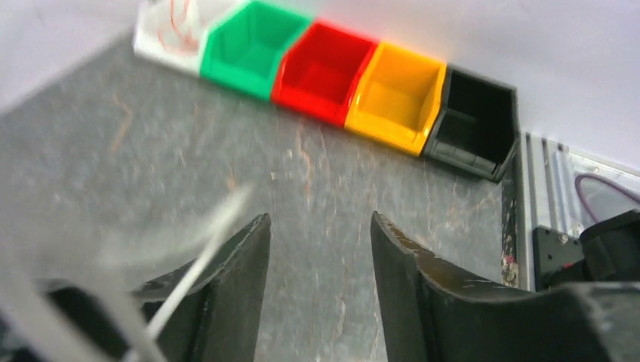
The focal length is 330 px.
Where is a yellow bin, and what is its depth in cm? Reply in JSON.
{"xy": [394, 108], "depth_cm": 57.2}
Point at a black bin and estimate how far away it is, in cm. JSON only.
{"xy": [472, 142], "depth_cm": 55.0}
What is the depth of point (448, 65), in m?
0.549
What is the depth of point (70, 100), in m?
0.472
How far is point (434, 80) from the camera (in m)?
0.553
